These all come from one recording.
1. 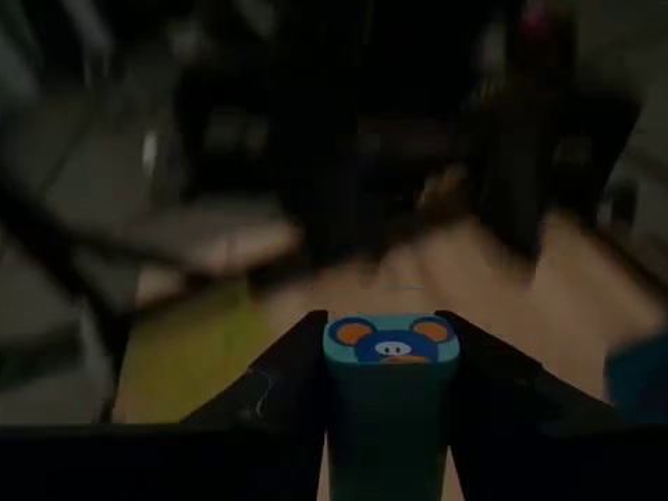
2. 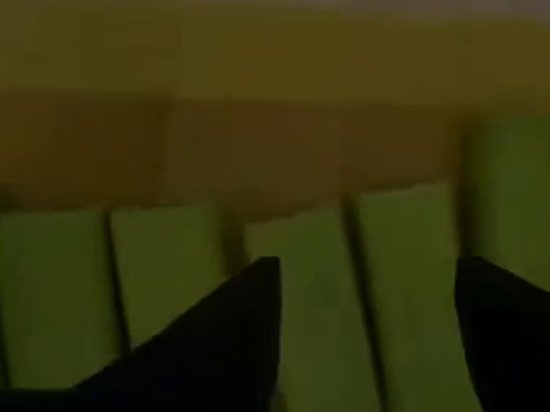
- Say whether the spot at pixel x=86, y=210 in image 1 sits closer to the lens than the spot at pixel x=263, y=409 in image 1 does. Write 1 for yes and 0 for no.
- 0
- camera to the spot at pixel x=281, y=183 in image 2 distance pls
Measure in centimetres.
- 14.0 cm
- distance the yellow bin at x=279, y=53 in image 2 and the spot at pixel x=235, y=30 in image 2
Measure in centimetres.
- 1.3 cm
